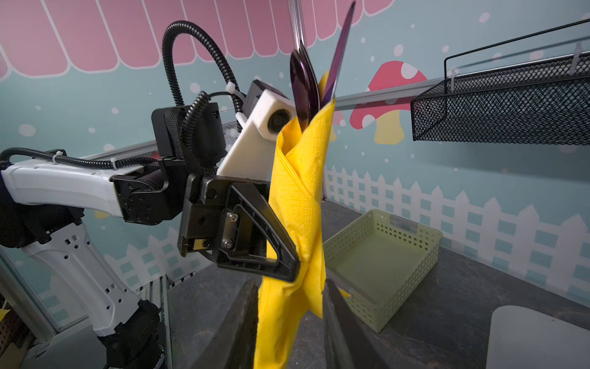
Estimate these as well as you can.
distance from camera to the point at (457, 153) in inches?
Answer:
Around 21.0 inches
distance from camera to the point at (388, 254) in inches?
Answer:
Around 23.7 inches
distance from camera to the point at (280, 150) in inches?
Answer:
Around 5.3 inches
